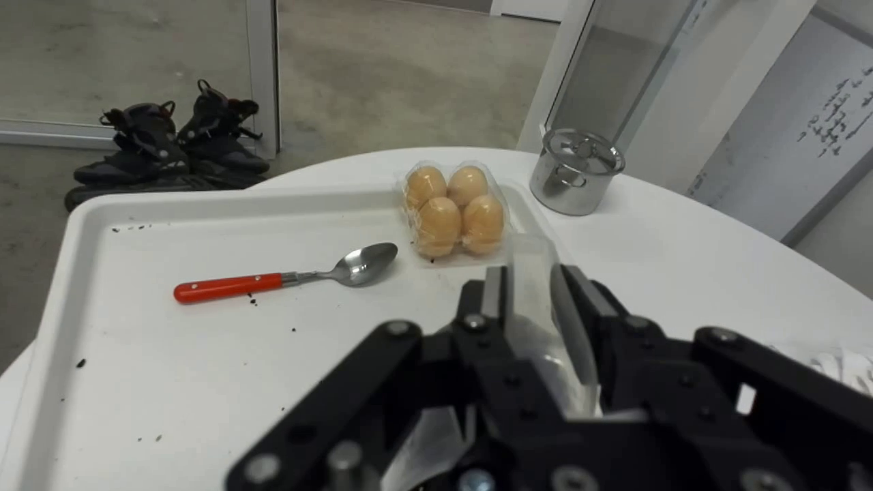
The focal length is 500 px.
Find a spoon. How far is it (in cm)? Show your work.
Position in the image: (359, 268)
Edges: (182, 302), (393, 259)
Apparent size = √((393 - 182)² + (302 - 259)²) = 215 px
Physical size ≈ 18.0 cm
Distance = focal length × physical size / apparent size = 500 × 18.0 / 215 = 41.9 cm
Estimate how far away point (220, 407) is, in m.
0.36
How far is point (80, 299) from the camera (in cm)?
39.6
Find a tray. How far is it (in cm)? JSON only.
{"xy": [144, 420], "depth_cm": 35.1}
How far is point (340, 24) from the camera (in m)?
2.91
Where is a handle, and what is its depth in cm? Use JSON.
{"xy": [228, 287], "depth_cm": 42.4}
